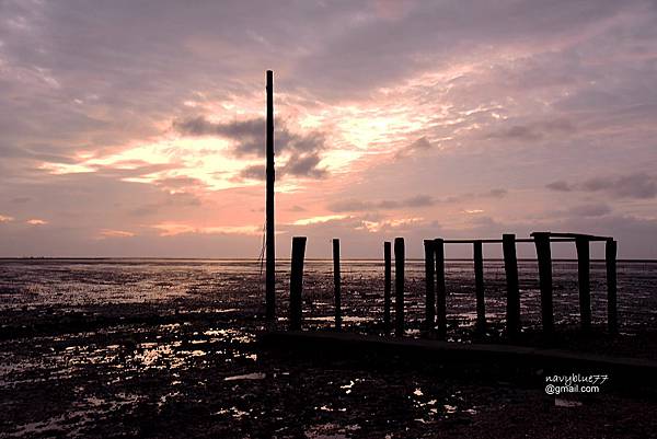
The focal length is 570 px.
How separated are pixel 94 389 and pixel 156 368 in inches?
76.7

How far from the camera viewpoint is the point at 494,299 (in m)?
29.9

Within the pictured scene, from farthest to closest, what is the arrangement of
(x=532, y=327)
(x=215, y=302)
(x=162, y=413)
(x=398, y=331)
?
1. (x=215, y=302)
2. (x=532, y=327)
3. (x=398, y=331)
4. (x=162, y=413)

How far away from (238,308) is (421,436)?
19.0 m

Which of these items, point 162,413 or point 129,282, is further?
point 129,282

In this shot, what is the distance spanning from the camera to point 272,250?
15.9 metres

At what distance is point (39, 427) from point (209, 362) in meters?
4.83

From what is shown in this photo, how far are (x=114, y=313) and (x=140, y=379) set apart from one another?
13043 millimetres

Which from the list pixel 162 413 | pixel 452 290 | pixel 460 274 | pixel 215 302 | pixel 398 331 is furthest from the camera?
pixel 460 274

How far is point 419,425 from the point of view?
7.54m

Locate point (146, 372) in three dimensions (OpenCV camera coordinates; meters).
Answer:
(-3.57, 3.00, 11.23)

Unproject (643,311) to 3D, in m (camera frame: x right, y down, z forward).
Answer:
(12.63, 3.69, 23.00)

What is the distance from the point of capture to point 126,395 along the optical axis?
9.34 meters

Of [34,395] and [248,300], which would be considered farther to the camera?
[248,300]

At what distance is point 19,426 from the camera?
7684mm

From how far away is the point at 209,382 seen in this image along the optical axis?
10312mm

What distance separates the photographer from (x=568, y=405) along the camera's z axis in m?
8.44

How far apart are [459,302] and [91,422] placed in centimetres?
2195

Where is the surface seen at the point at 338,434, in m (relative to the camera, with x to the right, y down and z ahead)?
(0.13, 2.72, 7.26)

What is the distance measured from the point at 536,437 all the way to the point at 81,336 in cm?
1353

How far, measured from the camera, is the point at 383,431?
7.28 m

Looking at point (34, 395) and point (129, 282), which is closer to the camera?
point (34, 395)

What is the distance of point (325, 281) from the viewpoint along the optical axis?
47500mm
